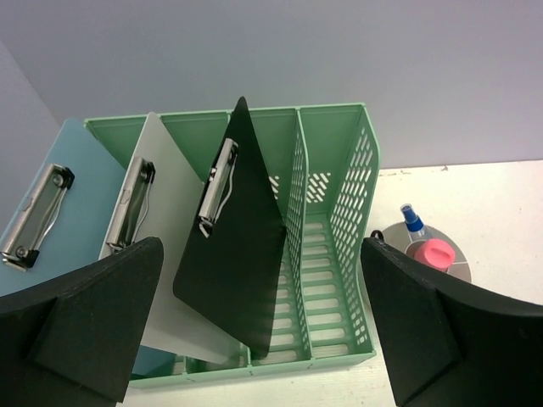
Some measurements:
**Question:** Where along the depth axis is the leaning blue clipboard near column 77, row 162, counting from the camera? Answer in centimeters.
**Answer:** 33.0 cm.

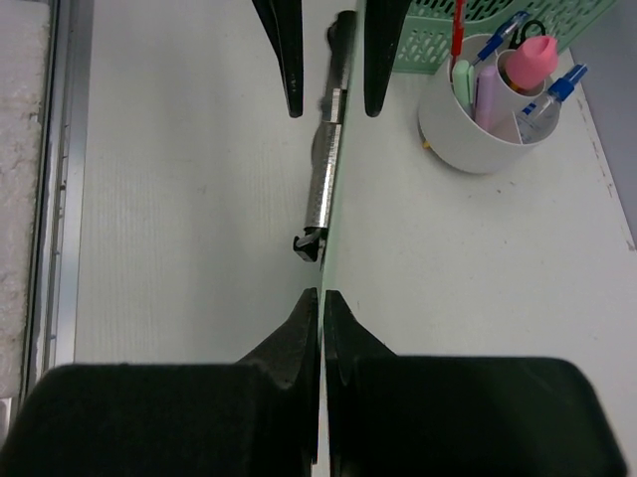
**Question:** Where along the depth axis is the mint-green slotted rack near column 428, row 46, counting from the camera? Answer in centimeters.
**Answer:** 49.2 cm.

